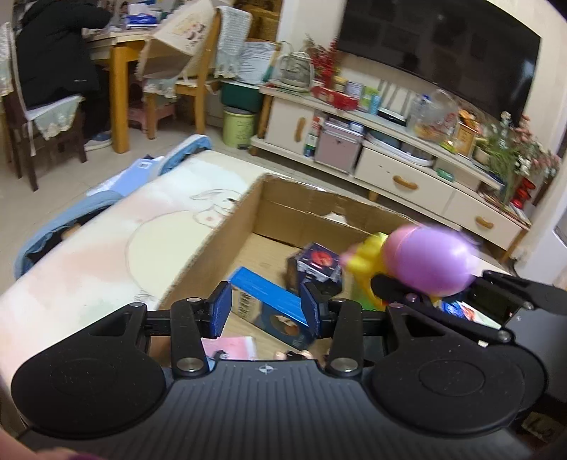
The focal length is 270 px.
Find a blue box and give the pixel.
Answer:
(265,301)

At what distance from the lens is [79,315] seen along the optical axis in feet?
0.77

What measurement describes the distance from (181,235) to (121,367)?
318mm

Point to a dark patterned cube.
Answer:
(316,265)

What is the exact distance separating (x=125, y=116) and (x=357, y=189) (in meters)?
1.33

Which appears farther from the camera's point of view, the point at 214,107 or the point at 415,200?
the point at 214,107

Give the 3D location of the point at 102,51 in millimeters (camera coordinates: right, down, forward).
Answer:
(-883, -932, 962)

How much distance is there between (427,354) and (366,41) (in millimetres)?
1539

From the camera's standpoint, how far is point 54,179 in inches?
41.31

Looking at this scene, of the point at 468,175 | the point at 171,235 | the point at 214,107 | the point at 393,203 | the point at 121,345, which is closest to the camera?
the point at 121,345

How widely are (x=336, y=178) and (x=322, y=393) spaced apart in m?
1.43

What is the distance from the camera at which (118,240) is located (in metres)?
0.32

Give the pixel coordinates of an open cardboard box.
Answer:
(226, 234)

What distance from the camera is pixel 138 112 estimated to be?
4.823ft

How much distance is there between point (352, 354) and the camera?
0.07 m

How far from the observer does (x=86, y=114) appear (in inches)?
45.85

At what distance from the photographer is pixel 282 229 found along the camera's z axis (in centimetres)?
36.3

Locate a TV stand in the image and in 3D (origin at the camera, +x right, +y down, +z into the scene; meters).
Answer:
(407,170), at (0.663, -0.283, 1.154)

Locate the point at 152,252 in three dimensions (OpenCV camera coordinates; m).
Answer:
(-0.153, 0.030, 0.326)

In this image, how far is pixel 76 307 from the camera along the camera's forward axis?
0.24 m

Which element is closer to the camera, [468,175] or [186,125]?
[468,175]

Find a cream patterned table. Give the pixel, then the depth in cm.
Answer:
[106, 255], 30.2 cm
